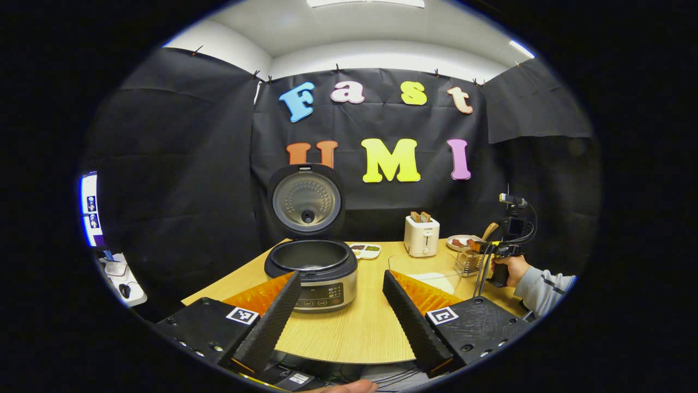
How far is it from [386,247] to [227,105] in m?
1.27

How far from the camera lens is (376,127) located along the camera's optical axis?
3.075 feet

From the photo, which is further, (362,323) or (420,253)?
(420,253)

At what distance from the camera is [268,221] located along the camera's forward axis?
1.01 meters

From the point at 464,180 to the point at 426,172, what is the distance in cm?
24.5

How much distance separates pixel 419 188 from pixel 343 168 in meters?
0.44

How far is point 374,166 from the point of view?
944 millimetres

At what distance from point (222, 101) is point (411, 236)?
128.5 cm

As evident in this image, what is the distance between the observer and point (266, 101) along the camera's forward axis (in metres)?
0.96

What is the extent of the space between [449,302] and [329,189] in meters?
0.49

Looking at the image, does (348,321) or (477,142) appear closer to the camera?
(348,321)

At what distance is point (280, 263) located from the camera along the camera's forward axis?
33.5 cm

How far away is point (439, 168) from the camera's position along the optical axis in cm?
87.7

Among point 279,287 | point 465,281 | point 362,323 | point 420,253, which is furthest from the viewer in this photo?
point 420,253

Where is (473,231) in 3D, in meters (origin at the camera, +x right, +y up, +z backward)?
(0.728, -0.221, -0.799)

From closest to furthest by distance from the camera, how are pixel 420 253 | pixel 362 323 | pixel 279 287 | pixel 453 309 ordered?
pixel 453 309
pixel 279 287
pixel 362 323
pixel 420 253

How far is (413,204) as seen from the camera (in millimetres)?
915

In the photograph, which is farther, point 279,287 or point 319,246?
point 319,246

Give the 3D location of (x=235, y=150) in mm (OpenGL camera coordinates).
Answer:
(-660, 315, -839)

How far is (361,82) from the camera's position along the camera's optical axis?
0.93 m

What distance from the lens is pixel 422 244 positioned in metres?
0.60

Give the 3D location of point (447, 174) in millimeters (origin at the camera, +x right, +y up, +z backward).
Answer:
(569, 148, -860)

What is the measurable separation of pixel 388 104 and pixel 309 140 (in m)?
0.56
